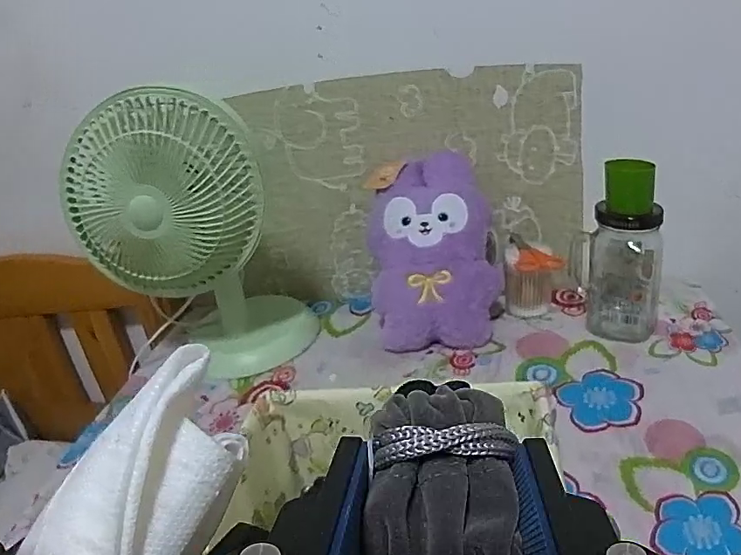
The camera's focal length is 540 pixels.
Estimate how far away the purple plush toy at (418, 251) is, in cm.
58.4
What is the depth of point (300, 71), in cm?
57.7
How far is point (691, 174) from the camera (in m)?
0.602
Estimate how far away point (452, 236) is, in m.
0.557
